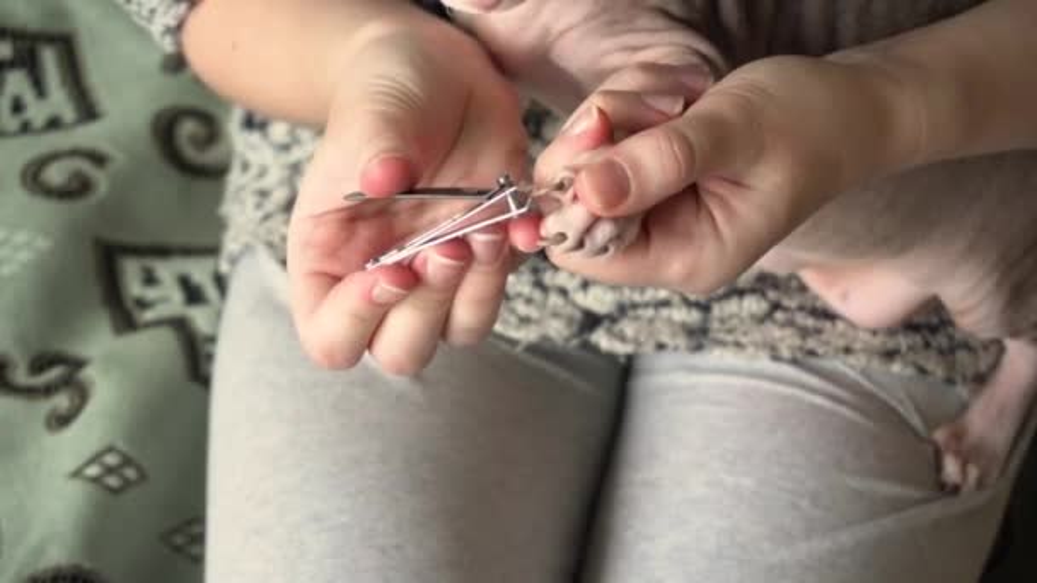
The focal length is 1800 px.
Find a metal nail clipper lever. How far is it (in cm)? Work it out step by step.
Location: (459, 222)
Opposite edges: (365, 265), (539, 191)
Apparent span = sqrt((539 - 365)**2 + (265 - 191)**2) = 189 px
True span ~ 5.8 cm
Depth = focal length * true span / apparent span = 1800 * 5.8 / 189 = 55.2 cm
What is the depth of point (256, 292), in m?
0.77
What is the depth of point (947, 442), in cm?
73.4
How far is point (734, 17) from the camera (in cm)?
63.6
